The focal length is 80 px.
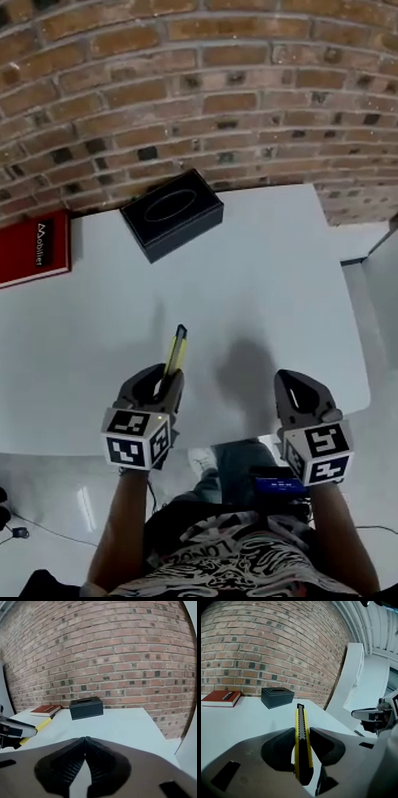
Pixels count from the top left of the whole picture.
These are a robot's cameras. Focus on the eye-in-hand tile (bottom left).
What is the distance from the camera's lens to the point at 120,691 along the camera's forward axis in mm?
555

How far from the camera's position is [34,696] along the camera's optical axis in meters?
0.677

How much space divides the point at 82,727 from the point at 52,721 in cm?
23.2

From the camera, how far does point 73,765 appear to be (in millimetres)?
75

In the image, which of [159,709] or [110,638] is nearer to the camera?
[110,638]

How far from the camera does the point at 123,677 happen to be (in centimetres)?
52.3

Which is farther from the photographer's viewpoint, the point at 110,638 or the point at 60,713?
the point at 60,713

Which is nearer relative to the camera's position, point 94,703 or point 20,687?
point 94,703

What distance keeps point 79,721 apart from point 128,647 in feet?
1.853

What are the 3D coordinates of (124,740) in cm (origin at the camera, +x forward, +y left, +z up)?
(28.8, -10.5, -16.0)

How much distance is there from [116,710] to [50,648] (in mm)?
715

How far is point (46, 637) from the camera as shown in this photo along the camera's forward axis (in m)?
0.474

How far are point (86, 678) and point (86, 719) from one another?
0.958ft

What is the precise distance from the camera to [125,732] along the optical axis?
1.105 feet

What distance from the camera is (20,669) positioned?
59.4cm

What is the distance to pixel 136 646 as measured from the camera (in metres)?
0.448

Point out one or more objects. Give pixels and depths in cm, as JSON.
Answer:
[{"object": "knife", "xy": [38, 727], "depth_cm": 18.1}]

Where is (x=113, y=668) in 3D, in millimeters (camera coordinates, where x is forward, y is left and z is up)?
(514, -102, 207)
